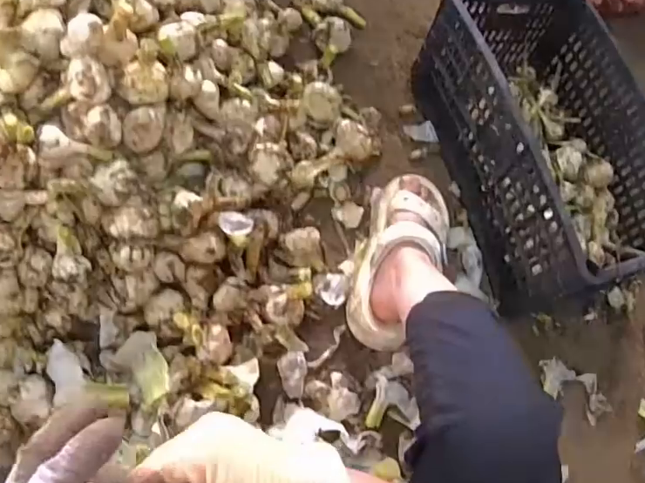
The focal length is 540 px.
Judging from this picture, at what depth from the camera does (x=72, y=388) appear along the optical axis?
21.64 inches

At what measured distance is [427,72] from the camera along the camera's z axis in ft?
2.71

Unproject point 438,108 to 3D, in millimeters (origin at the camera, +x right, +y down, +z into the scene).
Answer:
(195, -211, 833)

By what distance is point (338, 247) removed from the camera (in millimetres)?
753

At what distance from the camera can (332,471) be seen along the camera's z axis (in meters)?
0.25

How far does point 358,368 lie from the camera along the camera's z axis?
2.311 feet

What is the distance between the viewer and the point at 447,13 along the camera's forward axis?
0.71 metres

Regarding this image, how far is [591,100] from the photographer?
83.2 cm

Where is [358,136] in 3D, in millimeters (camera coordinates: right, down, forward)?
(56, -147, 755)

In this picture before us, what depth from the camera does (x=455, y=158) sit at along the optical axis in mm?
831

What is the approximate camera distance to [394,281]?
654 mm

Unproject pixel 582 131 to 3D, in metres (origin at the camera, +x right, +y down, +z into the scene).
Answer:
(0.470, -0.199, 0.853)
